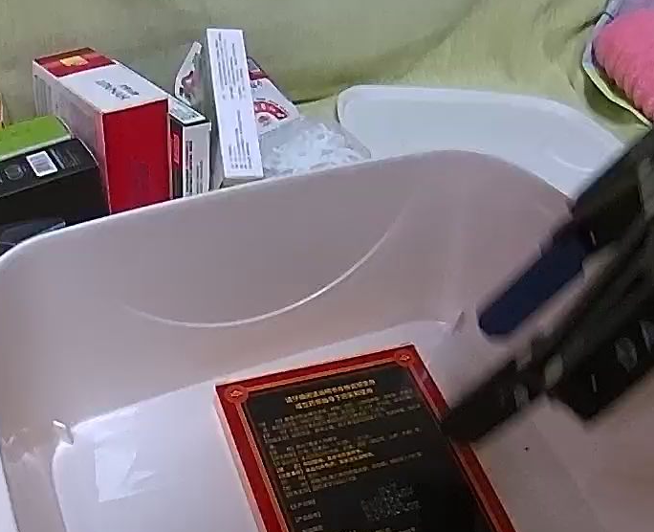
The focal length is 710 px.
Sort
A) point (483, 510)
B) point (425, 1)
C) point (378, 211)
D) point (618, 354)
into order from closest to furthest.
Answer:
point (618, 354) < point (483, 510) < point (378, 211) < point (425, 1)

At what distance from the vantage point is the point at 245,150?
44.0 cm

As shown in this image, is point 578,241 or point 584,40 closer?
point 578,241

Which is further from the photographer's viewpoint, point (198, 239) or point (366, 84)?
point (366, 84)

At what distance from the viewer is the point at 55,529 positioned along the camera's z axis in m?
0.282

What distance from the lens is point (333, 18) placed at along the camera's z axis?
610mm

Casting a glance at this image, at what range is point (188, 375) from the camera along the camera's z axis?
0.356m

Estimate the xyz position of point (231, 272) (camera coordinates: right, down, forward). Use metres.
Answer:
(-0.045, 0.003, 0.336)

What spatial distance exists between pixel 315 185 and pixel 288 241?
3.1cm

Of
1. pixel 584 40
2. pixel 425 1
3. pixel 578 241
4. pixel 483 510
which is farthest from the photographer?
pixel 584 40

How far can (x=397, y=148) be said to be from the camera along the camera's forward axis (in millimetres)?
595

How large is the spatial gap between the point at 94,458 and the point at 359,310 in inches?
6.32

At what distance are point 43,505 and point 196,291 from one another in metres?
0.122

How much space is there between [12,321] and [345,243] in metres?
0.165

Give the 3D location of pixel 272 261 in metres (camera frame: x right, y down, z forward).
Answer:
(-0.026, -0.002, 0.344)

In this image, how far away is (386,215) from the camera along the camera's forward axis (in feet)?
1.191

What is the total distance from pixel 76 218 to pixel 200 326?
0.122 m

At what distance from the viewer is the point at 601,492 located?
328 millimetres

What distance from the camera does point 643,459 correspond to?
0.999 feet

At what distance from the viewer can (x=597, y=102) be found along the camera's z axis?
2.449ft

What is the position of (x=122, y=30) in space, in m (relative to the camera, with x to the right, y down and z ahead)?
(-0.152, -0.190, 0.528)

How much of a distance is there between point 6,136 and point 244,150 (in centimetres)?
15.2
